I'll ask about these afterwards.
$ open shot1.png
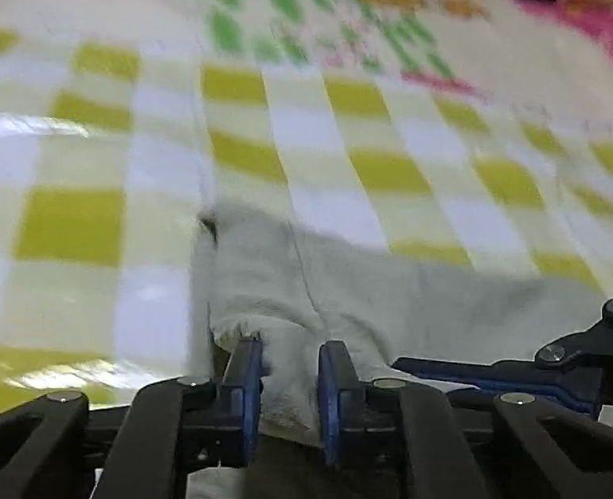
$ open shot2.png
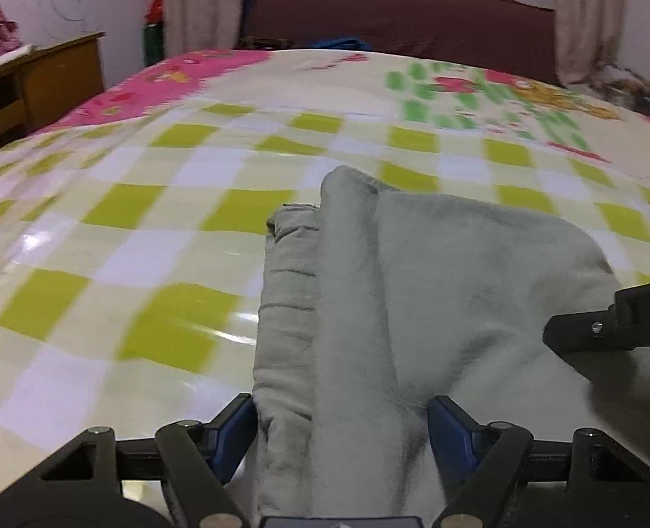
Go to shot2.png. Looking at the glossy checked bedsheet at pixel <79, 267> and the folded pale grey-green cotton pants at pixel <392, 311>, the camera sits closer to the folded pale grey-green cotton pants.
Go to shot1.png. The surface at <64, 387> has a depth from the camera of 22.0 cm.
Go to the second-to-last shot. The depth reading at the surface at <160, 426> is 8.8 cm.
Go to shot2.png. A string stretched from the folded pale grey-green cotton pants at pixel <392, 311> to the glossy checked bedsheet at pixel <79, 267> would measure 20.6 cm.
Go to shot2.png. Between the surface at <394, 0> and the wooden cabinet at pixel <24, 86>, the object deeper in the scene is the surface at <394, 0>.
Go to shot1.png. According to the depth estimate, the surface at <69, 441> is 8.5 cm from the camera.
